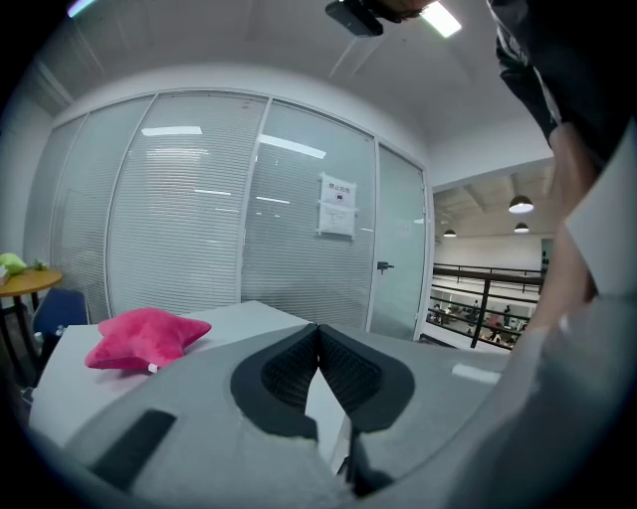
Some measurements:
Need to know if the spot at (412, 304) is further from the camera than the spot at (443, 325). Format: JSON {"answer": false}
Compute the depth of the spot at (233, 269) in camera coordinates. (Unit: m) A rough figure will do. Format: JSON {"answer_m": 0.9}
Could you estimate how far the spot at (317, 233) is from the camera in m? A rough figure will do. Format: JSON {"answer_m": 1.1}
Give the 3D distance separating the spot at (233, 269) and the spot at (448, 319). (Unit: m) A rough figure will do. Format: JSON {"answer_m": 3.4}
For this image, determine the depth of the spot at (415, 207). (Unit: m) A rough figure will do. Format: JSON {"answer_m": 1.7}
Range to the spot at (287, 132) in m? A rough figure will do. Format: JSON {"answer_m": 1.0}
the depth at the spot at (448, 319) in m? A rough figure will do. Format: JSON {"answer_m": 2.1}
